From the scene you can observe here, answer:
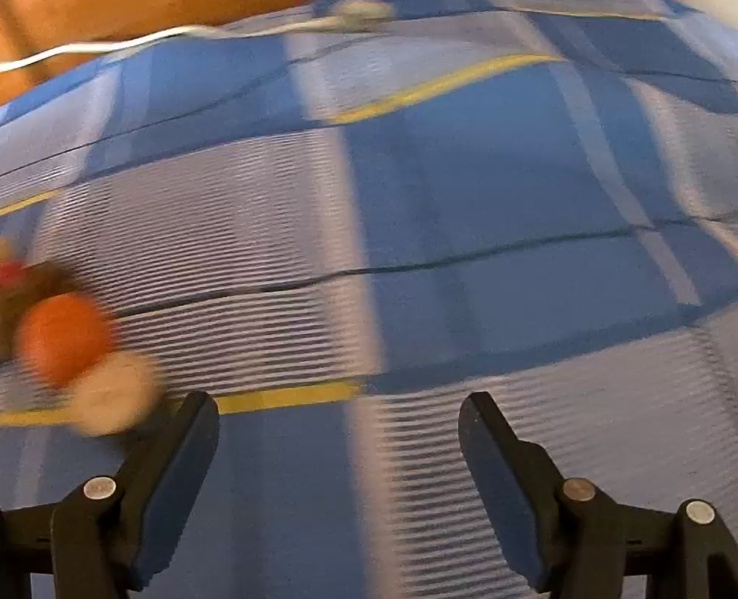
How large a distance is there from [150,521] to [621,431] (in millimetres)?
133

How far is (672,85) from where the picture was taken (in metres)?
0.233

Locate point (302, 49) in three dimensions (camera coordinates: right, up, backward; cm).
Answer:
(-3.8, 14.9, -23.7)

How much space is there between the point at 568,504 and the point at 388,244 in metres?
0.126

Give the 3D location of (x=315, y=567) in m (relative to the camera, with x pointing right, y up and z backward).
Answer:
(-0.014, -0.076, -0.111)

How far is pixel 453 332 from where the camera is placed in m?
0.153

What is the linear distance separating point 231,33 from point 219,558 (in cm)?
37.8

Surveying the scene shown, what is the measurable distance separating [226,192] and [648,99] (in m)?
0.216

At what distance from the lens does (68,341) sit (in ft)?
0.433

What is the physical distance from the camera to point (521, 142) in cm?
20.0

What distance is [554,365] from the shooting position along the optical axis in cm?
14.1

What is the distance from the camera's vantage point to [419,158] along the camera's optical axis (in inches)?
8.11

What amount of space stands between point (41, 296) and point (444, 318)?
0.536 feet

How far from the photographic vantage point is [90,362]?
13.6 centimetres

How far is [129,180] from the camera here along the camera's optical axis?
0.224 m

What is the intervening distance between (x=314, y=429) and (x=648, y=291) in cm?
13.4

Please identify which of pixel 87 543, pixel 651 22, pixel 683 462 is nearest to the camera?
pixel 87 543

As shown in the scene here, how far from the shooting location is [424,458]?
128 millimetres

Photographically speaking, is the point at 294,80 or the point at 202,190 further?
the point at 294,80

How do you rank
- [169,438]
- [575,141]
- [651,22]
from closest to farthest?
[169,438] < [575,141] < [651,22]

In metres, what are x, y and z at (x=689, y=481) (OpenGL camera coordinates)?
(0.104, -0.059, -0.110)

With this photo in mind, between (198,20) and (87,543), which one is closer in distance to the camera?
(87,543)

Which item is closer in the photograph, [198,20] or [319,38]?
[319,38]
